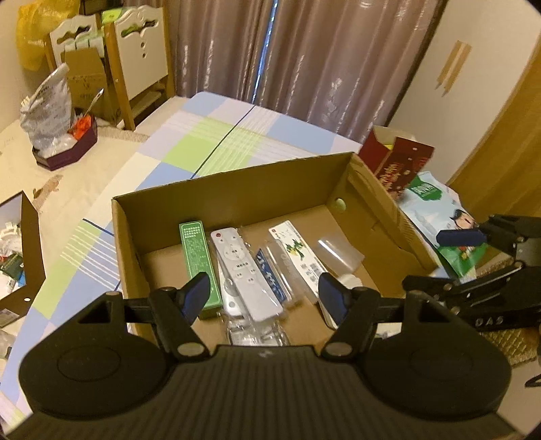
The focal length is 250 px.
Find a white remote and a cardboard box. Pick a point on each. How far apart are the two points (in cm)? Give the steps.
White remote: pixel (262, 304), depth: about 29.1 cm
Cardboard box: pixel (395, 167), depth: about 38.1 cm
Difference in the image plane: about 29.3 cm
Depth difference = 38.1 - 29.1 = 9.0 cm
Total distance = sqrt(difference in the image plane^2 + depth difference^2) = sqrt(29.3^2 + 9.0^2) = 30.7 cm
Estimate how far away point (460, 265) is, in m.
0.385
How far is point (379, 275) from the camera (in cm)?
36.3
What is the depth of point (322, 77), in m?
1.281
